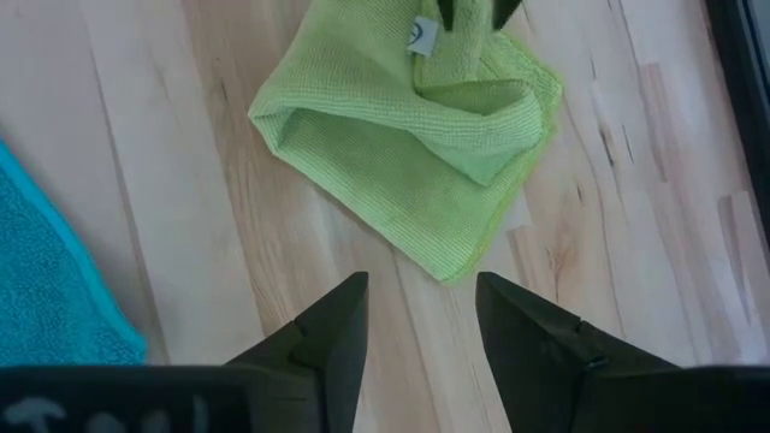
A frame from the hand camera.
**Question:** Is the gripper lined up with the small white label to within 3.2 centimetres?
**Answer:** no

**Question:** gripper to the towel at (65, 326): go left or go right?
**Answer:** left

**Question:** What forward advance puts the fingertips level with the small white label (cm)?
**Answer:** roughly 15.3 centimetres

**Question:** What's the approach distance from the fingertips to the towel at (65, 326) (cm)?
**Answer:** roughly 4.3 centimetres

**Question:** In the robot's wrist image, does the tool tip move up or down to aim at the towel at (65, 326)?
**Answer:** down

